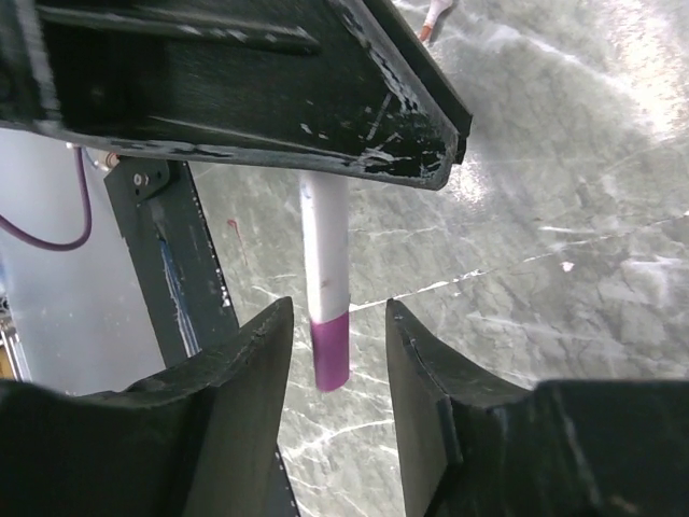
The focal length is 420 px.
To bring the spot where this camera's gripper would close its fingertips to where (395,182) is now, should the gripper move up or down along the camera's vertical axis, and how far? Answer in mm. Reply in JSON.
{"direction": "up", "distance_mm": 35}

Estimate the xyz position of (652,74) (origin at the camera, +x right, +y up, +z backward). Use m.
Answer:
(0.131, 0.079, -0.182)

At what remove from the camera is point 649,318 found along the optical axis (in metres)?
0.196

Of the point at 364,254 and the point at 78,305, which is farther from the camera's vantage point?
the point at 78,305

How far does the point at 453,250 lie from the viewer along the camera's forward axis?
0.799 feet

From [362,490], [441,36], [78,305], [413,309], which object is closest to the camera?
[441,36]

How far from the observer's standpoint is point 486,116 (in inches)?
8.79

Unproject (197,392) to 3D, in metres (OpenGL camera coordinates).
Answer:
(-0.026, -0.022, -0.070)

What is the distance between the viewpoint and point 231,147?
92 millimetres

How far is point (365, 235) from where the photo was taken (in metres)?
0.275

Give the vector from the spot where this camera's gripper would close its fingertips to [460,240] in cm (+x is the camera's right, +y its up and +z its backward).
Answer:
(6.7, 2.7, -9.1)

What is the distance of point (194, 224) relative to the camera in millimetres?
368

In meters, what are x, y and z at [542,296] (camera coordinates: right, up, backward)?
(0.099, -0.021, -0.220)

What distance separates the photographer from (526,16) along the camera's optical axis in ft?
0.675

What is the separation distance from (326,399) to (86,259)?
347 millimetres

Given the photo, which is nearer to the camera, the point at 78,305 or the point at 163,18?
the point at 163,18

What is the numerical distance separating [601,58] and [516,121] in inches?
1.73

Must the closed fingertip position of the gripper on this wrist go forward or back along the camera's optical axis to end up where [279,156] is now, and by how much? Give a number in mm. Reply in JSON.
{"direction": "back", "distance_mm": 57}

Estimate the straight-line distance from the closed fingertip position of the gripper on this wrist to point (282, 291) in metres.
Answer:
0.181

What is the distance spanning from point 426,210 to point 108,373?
442 millimetres

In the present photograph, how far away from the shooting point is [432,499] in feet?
0.237

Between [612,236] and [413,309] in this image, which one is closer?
[612,236]

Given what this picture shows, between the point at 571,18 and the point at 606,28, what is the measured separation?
0.65 inches

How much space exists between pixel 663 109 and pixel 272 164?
182mm

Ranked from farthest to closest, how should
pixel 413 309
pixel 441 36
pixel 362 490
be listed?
pixel 362 490 → pixel 413 309 → pixel 441 36

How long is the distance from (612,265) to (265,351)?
0.574 feet

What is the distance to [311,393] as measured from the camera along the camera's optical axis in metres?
0.321
